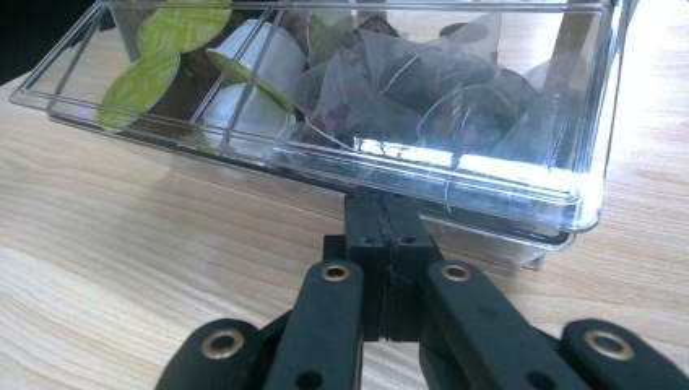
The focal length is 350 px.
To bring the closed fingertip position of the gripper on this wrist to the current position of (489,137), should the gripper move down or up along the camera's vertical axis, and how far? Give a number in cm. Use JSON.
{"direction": "up", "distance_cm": 3.0}

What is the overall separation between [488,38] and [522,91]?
0.046 meters

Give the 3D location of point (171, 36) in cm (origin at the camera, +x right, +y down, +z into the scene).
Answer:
(-9.3, -8.6, 18.9)

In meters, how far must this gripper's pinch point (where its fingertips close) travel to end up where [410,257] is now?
0.034

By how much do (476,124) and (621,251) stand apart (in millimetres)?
109

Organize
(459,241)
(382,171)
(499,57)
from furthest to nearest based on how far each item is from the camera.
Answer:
(459,241) → (499,57) → (382,171)

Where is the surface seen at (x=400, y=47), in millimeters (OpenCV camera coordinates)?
(28, -71, 170)

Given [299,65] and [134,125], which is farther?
[299,65]

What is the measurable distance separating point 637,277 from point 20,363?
308 millimetres

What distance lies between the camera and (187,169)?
0.884ft

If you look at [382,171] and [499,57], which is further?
[499,57]

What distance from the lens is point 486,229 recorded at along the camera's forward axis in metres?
0.105

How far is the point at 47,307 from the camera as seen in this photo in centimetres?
20.1

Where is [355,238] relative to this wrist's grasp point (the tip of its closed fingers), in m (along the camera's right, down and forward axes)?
(-0.006, 0.002, -0.029)

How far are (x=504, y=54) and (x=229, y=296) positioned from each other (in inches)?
7.31

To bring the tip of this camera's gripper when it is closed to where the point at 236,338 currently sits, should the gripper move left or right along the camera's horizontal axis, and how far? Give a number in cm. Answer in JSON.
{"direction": "left", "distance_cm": 2.7}

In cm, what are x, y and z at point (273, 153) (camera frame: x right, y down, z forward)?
(-3.0, -1.8, 15.4)

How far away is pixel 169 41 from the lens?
0.188 meters

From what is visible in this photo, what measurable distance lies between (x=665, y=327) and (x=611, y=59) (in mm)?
116

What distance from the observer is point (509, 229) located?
0.103 metres

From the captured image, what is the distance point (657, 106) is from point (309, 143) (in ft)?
0.831

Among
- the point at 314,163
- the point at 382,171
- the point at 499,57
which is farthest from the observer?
the point at 499,57

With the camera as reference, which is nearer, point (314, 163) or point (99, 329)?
point (314, 163)

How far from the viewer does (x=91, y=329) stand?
0.613 feet

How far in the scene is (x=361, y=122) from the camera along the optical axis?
0.483 ft

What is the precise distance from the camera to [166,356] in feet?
0.560

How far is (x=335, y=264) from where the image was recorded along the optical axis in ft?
0.252
